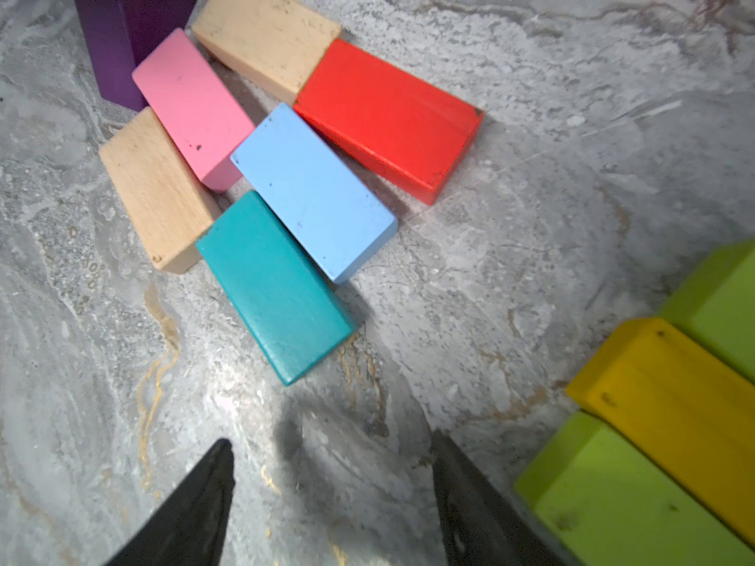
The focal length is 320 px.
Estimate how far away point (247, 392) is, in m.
0.118
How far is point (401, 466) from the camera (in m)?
0.105
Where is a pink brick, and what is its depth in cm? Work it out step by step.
Position in the image: (203, 116)
Edges: (168, 133), (227, 90)
Size in the image = √((227 - 168)² + (133 - 90)²) = 73 px
Physical size ≈ 2.8 cm
Depth = focal length × physical size / size in the image = 320 × 2.8 / 73 = 12.3 cm
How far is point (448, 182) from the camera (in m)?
0.115
